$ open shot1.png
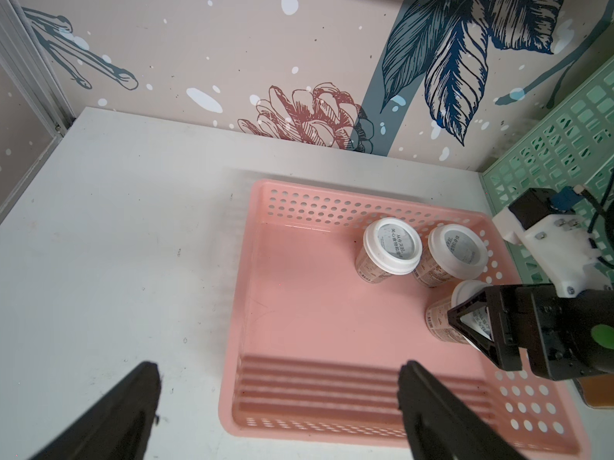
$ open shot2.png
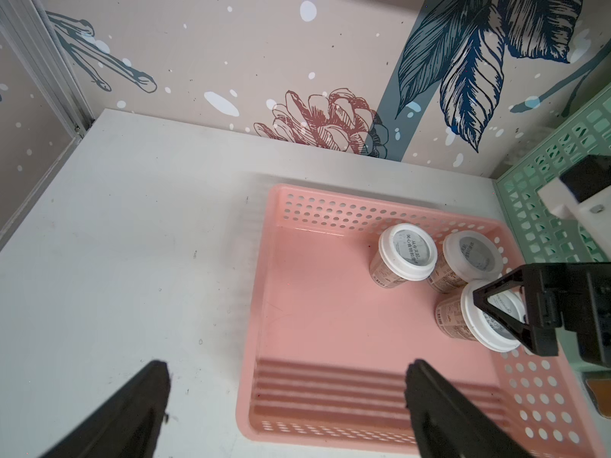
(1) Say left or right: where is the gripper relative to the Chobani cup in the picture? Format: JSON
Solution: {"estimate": "left"}
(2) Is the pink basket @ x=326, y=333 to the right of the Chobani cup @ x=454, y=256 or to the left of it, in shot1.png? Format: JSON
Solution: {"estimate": "left"}
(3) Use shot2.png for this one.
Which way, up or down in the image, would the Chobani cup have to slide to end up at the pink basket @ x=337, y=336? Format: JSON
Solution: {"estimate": "down"}
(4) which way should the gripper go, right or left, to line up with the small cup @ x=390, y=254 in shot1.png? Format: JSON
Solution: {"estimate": "right"}
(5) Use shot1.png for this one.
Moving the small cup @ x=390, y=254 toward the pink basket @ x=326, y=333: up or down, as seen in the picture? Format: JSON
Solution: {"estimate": "down"}
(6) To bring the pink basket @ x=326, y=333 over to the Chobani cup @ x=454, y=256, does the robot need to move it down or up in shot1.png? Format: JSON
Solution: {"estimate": "up"}
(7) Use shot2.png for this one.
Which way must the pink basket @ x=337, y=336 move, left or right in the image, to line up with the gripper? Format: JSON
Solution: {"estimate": "left"}
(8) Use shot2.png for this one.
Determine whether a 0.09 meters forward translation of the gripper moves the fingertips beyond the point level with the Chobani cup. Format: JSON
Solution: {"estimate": false}
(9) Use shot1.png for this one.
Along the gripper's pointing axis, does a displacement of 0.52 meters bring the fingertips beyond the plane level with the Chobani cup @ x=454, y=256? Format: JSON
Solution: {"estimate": true}
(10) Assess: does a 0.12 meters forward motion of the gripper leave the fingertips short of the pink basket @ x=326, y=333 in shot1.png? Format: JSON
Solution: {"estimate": true}
